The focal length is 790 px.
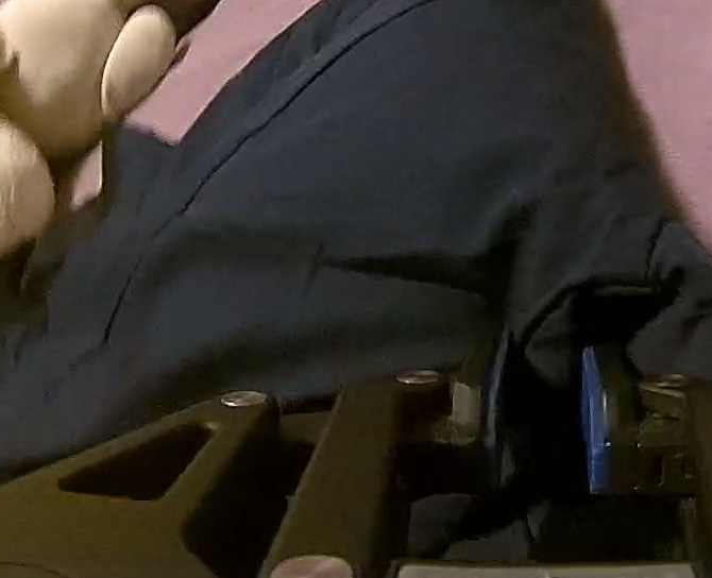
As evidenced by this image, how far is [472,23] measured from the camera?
189 millimetres

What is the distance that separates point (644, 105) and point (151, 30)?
0.48 m

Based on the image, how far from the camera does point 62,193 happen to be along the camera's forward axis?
59.6 cm

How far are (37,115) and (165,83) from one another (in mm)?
112

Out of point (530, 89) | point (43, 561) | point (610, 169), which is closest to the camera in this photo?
point (43, 561)

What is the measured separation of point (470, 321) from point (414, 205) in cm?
3.1

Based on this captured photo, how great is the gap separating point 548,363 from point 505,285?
2.6 cm

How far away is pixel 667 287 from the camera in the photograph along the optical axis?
0.405 ft

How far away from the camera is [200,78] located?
1.711 ft

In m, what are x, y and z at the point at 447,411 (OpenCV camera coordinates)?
(0.012, 0.016, 0.103)

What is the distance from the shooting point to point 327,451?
0.280ft

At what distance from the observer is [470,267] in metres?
0.15

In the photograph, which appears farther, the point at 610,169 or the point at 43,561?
the point at 610,169

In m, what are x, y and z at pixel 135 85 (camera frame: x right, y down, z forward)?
(-0.178, -0.151, 0.593)

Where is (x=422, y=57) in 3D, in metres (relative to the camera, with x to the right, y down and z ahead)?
(0.016, -0.057, 0.191)

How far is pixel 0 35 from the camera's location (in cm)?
59.2

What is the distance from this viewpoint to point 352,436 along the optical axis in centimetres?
8.8

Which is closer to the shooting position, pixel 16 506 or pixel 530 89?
pixel 16 506

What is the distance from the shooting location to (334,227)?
17.7 centimetres

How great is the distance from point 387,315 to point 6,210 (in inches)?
17.39

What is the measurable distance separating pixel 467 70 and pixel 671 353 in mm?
90

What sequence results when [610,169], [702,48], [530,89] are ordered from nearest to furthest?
[610,169] → [530,89] → [702,48]
